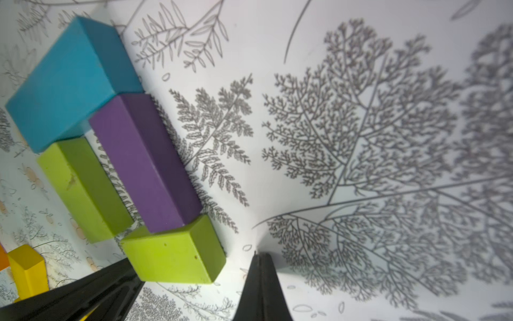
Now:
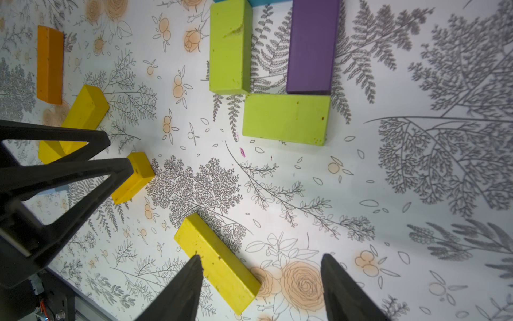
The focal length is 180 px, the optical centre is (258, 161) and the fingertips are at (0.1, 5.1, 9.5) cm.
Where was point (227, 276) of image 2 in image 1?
out of view
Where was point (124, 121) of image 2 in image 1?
[62, 268]
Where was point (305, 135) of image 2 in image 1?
[191, 276]
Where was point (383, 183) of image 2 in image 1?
[305, 287]
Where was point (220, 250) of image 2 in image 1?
out of view
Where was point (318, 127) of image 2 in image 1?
[197, 266]
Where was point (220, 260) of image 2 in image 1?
out of view
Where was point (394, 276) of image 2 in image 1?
out of view
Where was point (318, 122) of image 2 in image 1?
[194, 261]
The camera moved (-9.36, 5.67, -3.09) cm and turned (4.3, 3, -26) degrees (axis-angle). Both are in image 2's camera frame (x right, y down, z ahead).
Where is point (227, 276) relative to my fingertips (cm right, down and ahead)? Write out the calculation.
Match in image 1: out of view, so can't triangulate
Depth by eye ≈ 15.5 cm
Right of the camera ≈ -2.7 cm
Down from the camera ≈ 9.2 cm
From the fingertips = (right, down, depth) − fingertips = (-2.7, 9.2, 15.5) − (0.1, 5.1, 9.5) = (-2.8, 4.1, 6.0) cm
Between the fingers? no
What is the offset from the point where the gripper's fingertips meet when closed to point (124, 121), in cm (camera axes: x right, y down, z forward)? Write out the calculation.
Match in image 1: (62, 268)
Lens distortion: small
Without the rotation = (62, 268) rotated by (-4.3, -3, 26) degrees = (0, 184)
Parallax in x = 0 − 124 = -124 px
Pixels from centre = 0 − 258 = -258 px
Depth = (focal length × move right − pixels from centre × move ahead) ÷ parallax = (180 × (-9.36) − (-258) × (-3.09)) ÷ (-124) = (-1684.8 − 797.22) ÷ (-124) = -2482.02 ÷ (-124) = 20.0 cm
Right of the camera ≈ -14.9 cm
Down from the camera ≈ -4.2 cm
From the fingertips = (right, down, depth) − fingertips = (-14.9, -4.2, 20.0) − (0.1, 5.1, 9.5) = (-15.0, -9.3, 10.5) cm
Between the fingers? no
